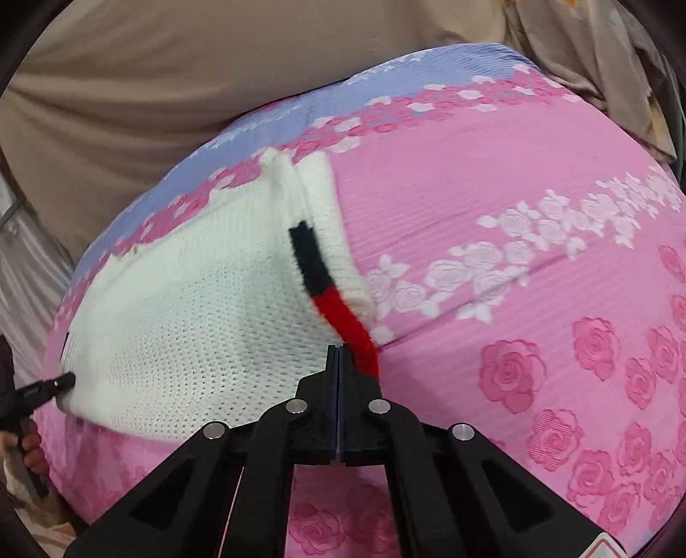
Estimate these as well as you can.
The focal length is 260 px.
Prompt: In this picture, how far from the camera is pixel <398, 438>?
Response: About 0.063 m from the camera.

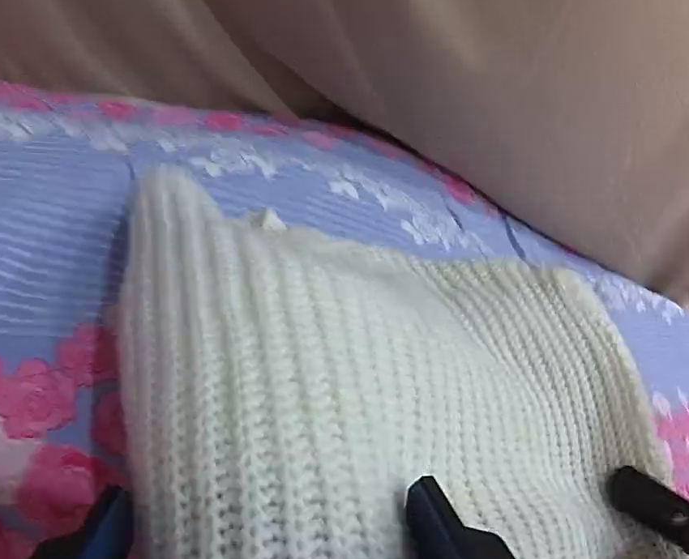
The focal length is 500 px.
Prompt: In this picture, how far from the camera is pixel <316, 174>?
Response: About 0.295 m from the camera.

